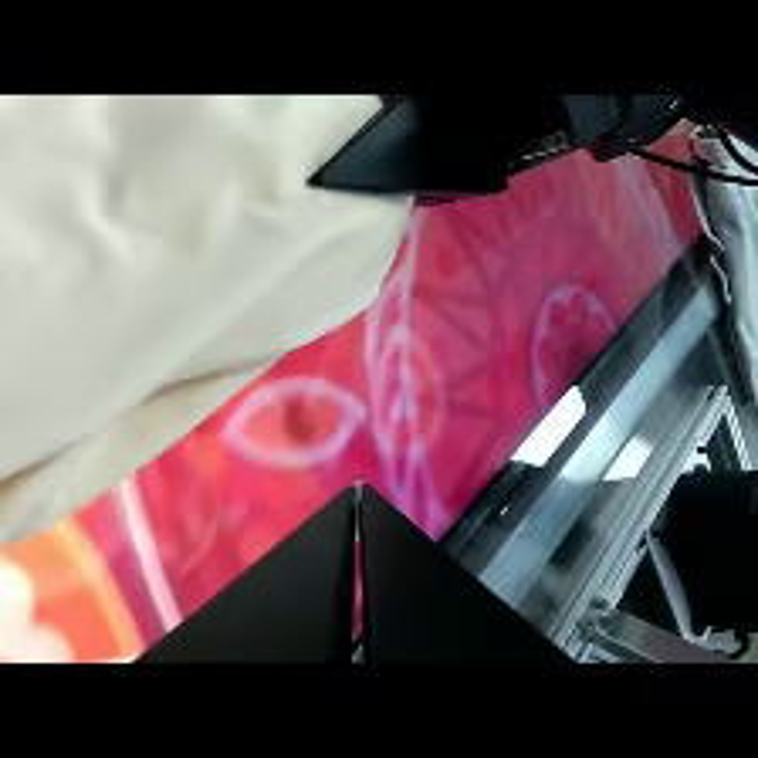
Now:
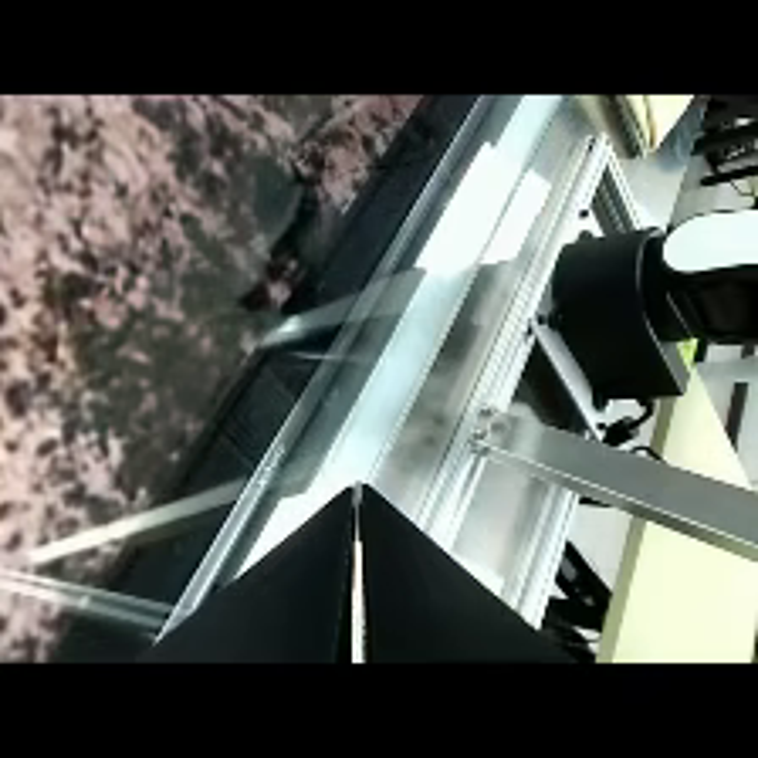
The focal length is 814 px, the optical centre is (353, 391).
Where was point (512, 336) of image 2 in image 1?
[626, 543]
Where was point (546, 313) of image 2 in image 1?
[660, 528]
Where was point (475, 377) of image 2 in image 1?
[588, 573]
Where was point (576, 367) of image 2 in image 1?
[680, 586]
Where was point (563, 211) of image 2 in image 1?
[681, 446]
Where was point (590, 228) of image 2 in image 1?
[705, 463]
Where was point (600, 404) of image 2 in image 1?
[698, 629]
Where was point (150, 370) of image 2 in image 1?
hidden
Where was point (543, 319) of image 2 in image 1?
[656, 533]
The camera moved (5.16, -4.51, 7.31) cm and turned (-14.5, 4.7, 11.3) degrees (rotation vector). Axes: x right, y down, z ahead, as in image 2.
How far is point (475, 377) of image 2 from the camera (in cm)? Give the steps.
Match in image 1: (588, 573)
Lens distortion: small
With the camera's turn undone = (588, 573) rotated by (14.5, -4.7, -11.3) degrees = (524, 323)
Parallax in y = 323 - 377 = -54 px
Pixels from centre = 323 - 391 = -68 px
Depth = (focal length * move down - pixels from centre * move ahead) / parallax = (814 * (-4.51) - (-68) * 7.31) / (-54) = (-3671.14 - (-497.08)) / (-54) = -3174.06 / (-54) = 58.8 cm
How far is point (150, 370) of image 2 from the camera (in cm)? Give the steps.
Match in image 1: hidden, so can't triangulate
Depth ≈ 39.6 cm
